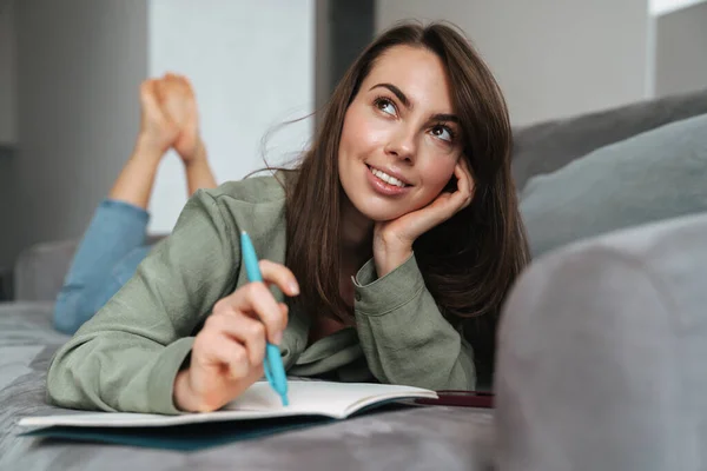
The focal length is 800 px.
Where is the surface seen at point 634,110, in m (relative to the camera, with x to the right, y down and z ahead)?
(0.51, -0.23, 1.46)

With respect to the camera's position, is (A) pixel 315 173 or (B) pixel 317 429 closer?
(B) pixel 317 429

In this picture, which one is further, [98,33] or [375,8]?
[98,33]

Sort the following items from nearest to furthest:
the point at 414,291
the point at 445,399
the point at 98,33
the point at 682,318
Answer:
1. the point at 682,318
2. the point at 445,399
3. the point at 414,291
4. the point at 98,33

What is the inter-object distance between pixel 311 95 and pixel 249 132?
333mm

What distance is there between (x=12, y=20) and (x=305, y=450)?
5267 millimetres

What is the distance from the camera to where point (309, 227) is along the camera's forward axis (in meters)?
1.10

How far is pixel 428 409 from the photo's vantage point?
2.59 ft

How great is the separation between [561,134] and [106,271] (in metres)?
1.08

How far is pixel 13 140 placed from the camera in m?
5.12

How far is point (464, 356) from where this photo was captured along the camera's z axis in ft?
3.81

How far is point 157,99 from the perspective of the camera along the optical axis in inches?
81.7

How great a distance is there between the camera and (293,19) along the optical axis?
3.36 metres

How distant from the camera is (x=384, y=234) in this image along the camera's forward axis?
3.53ft

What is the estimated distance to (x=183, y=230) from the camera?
101 centimetres

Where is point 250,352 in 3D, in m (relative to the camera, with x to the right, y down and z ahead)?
(-0.08, 0.10, 0.66)

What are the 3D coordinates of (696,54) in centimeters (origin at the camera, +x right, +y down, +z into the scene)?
(93, -49, 217)

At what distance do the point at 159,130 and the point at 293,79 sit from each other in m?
1.45

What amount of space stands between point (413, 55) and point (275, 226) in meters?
0.30

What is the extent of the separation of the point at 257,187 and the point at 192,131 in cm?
99

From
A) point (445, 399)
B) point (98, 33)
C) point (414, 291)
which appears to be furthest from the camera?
point (98, 33)

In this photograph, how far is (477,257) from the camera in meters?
1.23
